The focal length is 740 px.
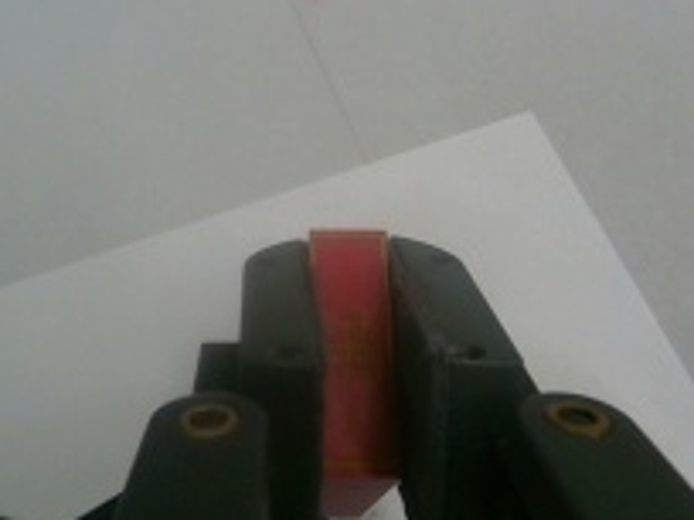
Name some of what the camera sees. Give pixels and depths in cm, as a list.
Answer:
- desk (124,42): 17.8 cm
- white sheet (73,365): 14.4 cm
- red block (348,348): 9.5 cm

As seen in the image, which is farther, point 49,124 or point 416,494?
point 49,124

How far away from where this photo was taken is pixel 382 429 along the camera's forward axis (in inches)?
3.55

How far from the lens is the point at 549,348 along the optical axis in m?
0.147

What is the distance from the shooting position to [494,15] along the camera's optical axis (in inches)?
7.15

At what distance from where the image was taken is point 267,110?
0.170 m

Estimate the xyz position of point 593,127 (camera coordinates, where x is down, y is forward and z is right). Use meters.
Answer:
(-0.029, 0.168, 0.054)

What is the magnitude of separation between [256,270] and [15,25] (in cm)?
12.2

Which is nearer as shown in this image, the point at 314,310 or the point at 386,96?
the point at 314,310

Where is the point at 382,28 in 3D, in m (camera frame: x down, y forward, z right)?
(-0.056, 0.179, 0.008)

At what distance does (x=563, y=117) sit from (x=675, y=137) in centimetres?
2.4

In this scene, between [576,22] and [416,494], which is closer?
[416,494]

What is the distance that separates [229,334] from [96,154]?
2.13 inches

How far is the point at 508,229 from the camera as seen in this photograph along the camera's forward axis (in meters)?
0.158

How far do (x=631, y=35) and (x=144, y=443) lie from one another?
0.157 metres

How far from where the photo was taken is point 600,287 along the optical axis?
0.153m

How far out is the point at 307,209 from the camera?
0.522 ft

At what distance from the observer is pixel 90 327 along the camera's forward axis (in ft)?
0.484
